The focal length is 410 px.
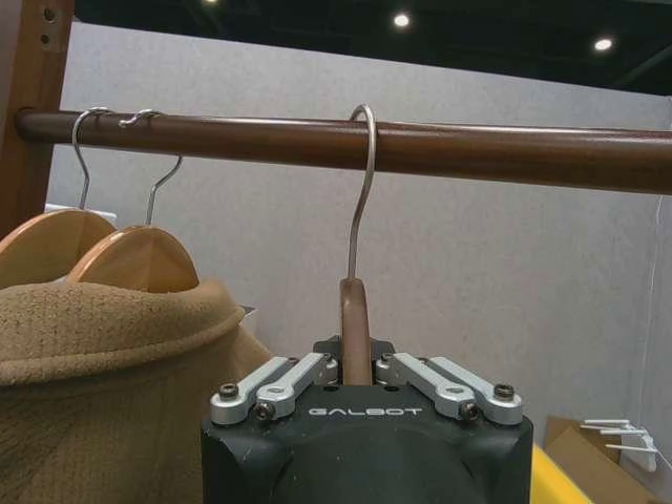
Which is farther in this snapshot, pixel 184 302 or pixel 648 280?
pixel 648 280

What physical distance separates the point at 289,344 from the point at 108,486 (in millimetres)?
743

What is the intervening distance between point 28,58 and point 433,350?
0.871 meters

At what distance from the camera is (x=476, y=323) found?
94.1cm

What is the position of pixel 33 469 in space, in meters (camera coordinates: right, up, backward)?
(-0.133, -0.096, -0.183)

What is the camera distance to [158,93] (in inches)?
37.91

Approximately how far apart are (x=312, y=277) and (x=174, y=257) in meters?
0.690

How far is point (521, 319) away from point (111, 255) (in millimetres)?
909

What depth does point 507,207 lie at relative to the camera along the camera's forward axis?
931mm

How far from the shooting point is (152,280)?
0.255m

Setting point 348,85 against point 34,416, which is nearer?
point 34,416

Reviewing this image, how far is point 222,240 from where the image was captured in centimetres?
96.9

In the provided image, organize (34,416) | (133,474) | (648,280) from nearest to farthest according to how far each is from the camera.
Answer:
(34,416) < (133,474) < (648,280)

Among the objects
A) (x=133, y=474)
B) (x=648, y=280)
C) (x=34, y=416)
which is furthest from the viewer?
(x=648, y=280)

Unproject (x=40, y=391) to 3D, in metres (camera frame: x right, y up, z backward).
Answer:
(-0.127, -0.060, -0.179)

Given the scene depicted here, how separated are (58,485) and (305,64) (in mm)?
931

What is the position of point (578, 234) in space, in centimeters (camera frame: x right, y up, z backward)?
(55.8, 4.6, -92.4)

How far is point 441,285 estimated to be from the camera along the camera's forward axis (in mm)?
942

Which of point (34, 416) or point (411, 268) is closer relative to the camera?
point (34, 416)

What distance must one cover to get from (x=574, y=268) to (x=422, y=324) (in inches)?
14.42

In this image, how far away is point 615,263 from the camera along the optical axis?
36.47 inches

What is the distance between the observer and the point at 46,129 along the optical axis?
273 millimetres

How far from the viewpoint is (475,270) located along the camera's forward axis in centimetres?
93.8
